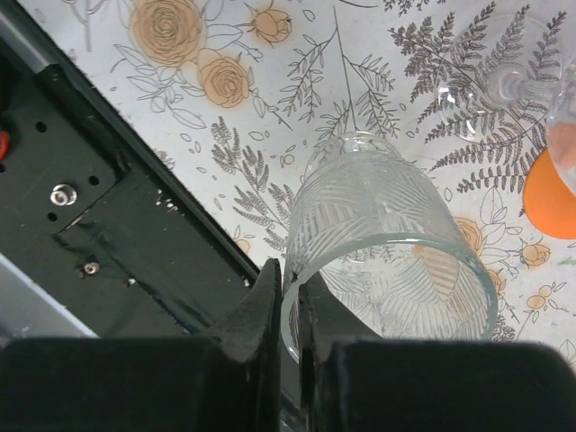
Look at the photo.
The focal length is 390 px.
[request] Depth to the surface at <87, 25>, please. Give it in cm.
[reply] Maybe 21.0 centimeters.
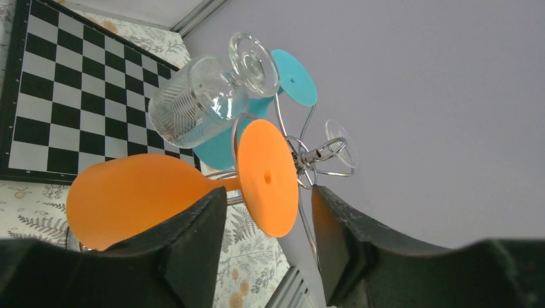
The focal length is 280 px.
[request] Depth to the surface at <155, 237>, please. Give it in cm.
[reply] Maybe 7.8 centimeters.
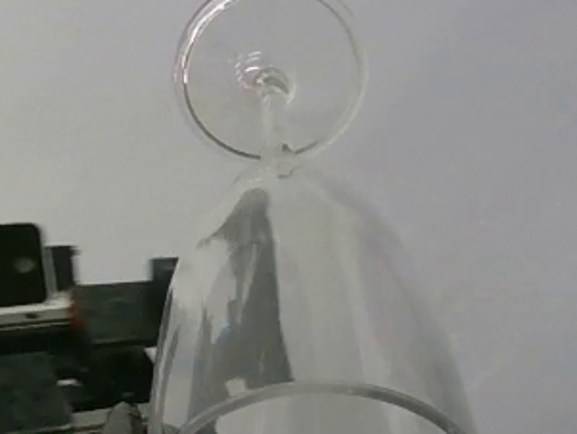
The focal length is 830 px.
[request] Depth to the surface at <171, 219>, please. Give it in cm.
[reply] Maybe 68.9 centimeters.
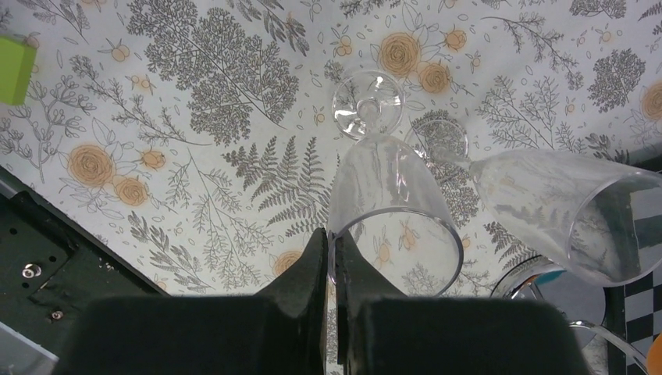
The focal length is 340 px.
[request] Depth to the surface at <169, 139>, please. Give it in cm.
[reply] Maybe 30.9 centimeters.
